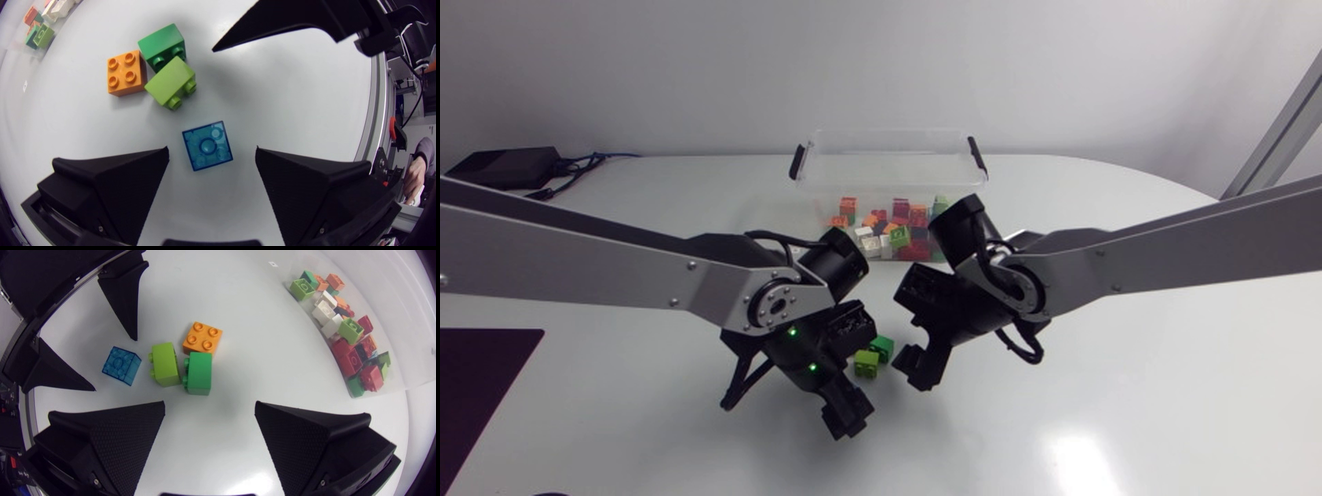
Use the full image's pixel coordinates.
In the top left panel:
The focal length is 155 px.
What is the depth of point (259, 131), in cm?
13.5
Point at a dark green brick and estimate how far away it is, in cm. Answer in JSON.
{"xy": [162, 47], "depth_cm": 10.0}
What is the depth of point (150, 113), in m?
0.126
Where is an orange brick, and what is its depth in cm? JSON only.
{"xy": [125, 72], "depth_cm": 10.8}
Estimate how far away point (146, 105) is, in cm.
12.6
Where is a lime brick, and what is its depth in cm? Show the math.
Pixel: (170, 81)
Edge pixels: (156, 101), (189, 68)
Size in the image = √((189 - 156)² + (101 - 68)²) = 47 px
Physical size ≈ 3.1 cm
Distance from the camera = focal length · physical size / size in the image = 155 · 3.1 / 47 = 10.2 cm
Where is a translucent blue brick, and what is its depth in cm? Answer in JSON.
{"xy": [207, 145], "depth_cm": 11.1}
